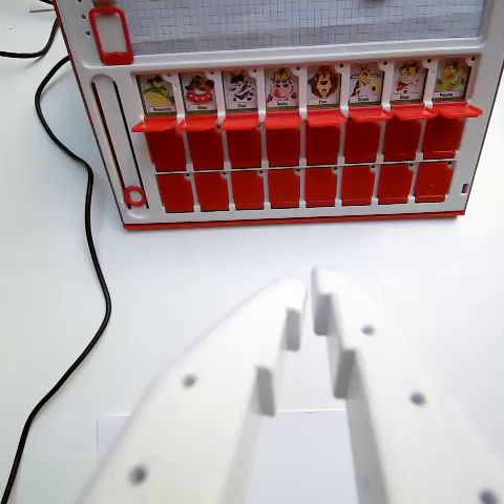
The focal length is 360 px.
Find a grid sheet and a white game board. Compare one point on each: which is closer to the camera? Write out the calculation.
Grid sheet: pixel (299, 21), depth ≈ 24.6 cm
White game board: pixel (299, 213), depth ≈ 32.5 cm
Depths: 24.6 < 32.5
Closer: grid sheet
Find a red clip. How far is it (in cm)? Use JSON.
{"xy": [112, 34], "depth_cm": 24.4}
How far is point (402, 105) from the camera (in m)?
0.277
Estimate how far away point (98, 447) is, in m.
0.276
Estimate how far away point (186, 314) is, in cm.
30.7
